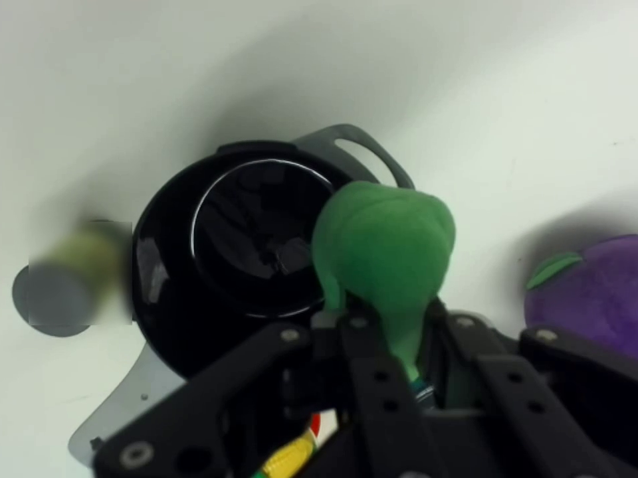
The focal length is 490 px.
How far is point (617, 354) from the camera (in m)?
0.114
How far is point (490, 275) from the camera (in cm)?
28.9
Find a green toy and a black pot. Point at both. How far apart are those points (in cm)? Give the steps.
Green toy: at (382, 246), depth ≈ 14.7 cm
Black pot: at (222, 281), depth ≈ 28.7 cm
Difference across the image ≈ 7.1 cm
Depth difference = 28.7 - 14.7 = 14.0 cm
Total distance = sqrt(difference across the image^2 + depth difference^2) = sqrt(7.1^2 + 14.0^2) = 15.7 cm
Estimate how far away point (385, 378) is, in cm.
9.7
